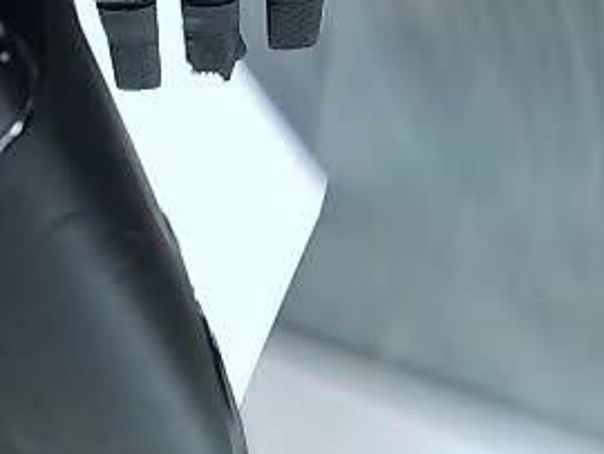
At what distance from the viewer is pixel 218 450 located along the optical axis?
3.98 inches

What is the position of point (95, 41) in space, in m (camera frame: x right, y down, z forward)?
(-0.045, -0.040, 0.139)

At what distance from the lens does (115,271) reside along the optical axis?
0.078 m

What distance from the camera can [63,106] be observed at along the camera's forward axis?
6.9cm

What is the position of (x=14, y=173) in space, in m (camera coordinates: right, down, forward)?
(-0.030, -0.005, 0.066)

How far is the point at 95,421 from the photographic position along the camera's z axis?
0.086 m

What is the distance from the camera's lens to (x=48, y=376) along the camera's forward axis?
7.9 cm

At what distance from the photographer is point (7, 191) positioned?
0.217ft

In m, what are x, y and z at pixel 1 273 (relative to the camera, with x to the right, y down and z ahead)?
(-0.033, 0.006, 0.070)

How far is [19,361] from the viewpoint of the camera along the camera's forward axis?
0.077 m

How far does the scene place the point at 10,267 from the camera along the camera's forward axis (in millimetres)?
70

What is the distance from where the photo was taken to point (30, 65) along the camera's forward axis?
0.209 feet
